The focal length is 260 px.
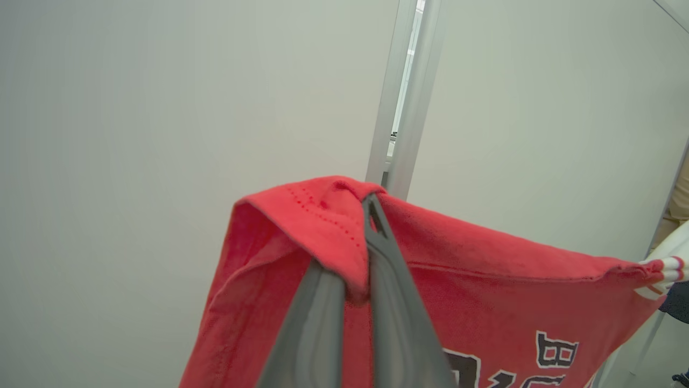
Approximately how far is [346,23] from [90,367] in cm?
69.3

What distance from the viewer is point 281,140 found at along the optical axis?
39.8cm

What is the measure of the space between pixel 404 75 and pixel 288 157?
0.771 ft

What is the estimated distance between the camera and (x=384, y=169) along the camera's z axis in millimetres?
463

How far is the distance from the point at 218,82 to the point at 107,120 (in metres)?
0.156

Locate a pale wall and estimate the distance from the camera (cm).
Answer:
[161,107], 35.4 cm

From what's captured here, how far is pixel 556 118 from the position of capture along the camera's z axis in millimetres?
528

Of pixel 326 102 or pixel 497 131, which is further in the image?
pixel 497 131

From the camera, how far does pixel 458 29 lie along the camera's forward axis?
44.9 cm

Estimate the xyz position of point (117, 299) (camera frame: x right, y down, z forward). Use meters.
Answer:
(-0.354, 0.178, 0.396)

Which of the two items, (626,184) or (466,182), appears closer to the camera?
(466,182)

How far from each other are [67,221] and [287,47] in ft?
1.319

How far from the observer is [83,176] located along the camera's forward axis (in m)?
0.350

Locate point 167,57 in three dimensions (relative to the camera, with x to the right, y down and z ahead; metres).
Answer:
(-0.235, -0.171, 0.342)

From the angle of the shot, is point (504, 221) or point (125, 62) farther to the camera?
point (504, 221)

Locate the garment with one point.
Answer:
(484, 291)

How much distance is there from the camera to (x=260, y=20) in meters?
0.356

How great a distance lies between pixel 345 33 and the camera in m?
0.392

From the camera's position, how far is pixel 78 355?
0.400m
